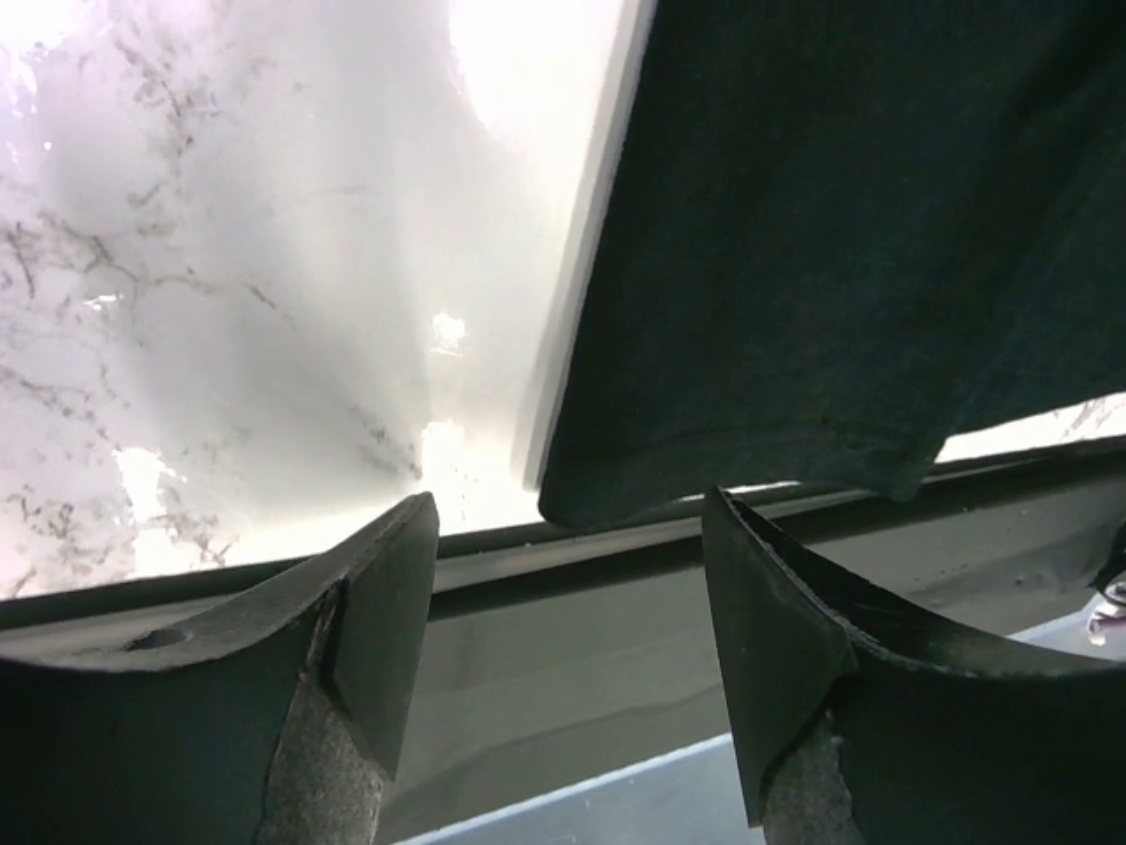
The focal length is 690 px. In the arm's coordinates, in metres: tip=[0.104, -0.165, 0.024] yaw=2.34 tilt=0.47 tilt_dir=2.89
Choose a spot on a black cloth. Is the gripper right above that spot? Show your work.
Black cloth: at (862, 247)
Where the gripper would land: (531, 456)
Offset right in the picture ~ 0.083 m
Offset up in the picture ~ 0.041 m
Picture right, in the arm's axes = (cos(yaw), sin(yaw)) = (cos(2.34), sin(2.34)) = (-0.696, 0.718)
Picture up, in the arm's axes = (-sin(yaw), cos(yaw)) = (-0.718, -0.696)
Move = offset right * picture right + offset up * picture up = 0.083 * (-0.696, 0.718) + 0.041 * (-0.718, -0.696) = (-0.087, 0.031) m
Goal = tip + move = (0.104, -0.165) + (-0.087, 0.031) = (0.017, -0.134) m
Distance to move = sqrt((-0.087)**2 + 0.031**2) = 0.092 m
Lined up (within 0.02 m)? 0.092 >= 0.02, so no
